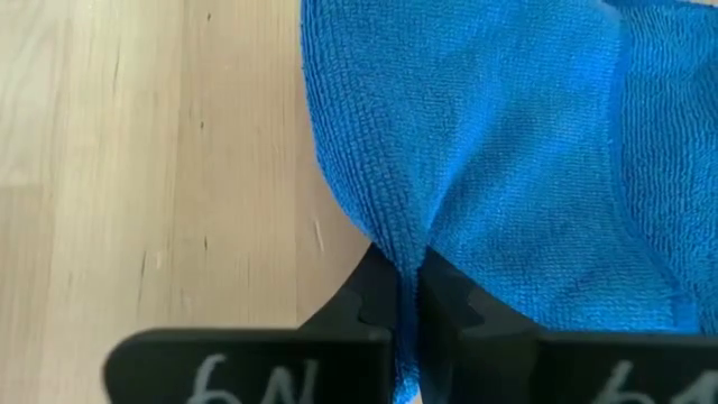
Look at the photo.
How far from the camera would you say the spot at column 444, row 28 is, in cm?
approx. 11.7 centimetres

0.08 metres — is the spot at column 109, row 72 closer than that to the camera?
no

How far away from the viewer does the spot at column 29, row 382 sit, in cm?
approx. 12.8 centimetres

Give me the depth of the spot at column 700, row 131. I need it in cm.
approx. 12.3 centimetres

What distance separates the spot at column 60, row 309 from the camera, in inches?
approx. 5.2 inches

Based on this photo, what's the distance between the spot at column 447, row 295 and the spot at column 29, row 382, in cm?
approx. 15.2 centimetres

